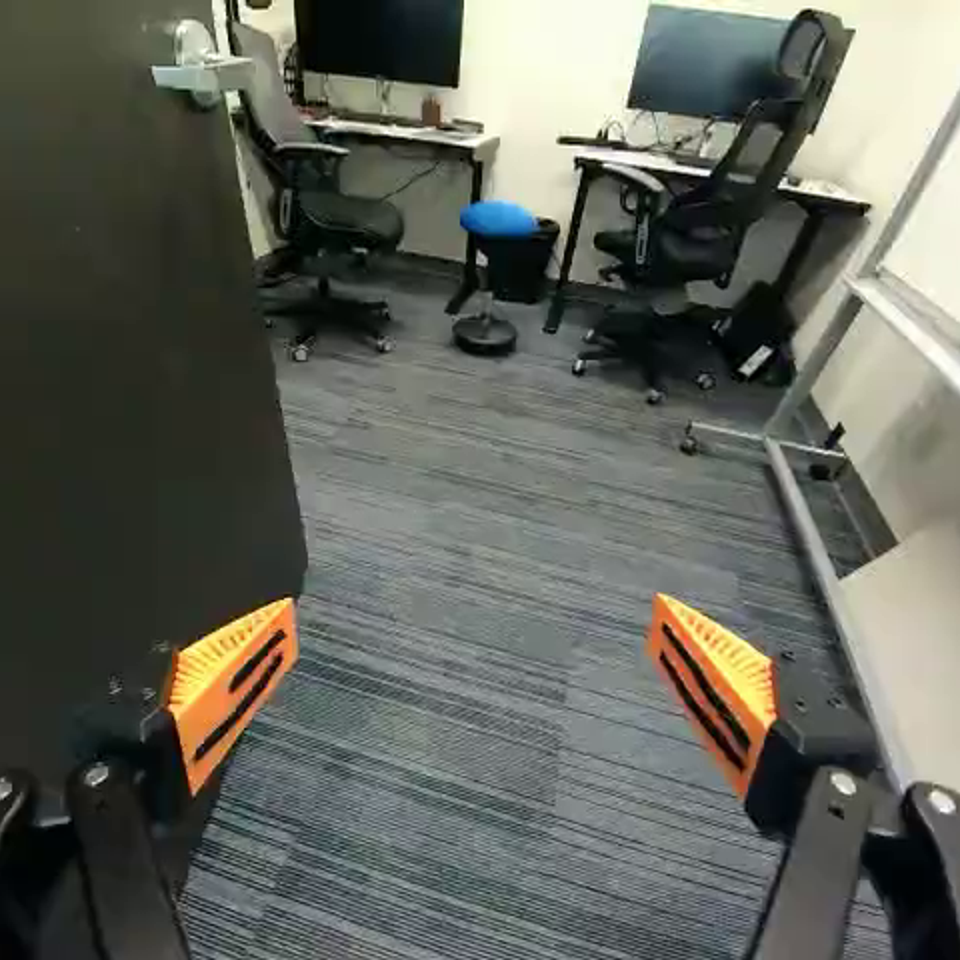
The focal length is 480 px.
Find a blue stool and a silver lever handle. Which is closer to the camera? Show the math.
Blue stool: at (499, 225), depth: about 185.5 cm
Silver lever handle: at (207, 71), depth: about 51.0 cm
Depths: 51.0 < 185.5
Closer to the camera: silver lever handle
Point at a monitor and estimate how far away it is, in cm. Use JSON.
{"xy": [407, 41], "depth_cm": 215.2}
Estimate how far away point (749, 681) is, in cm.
13.0
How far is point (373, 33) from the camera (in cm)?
216.2
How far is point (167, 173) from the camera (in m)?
0.547
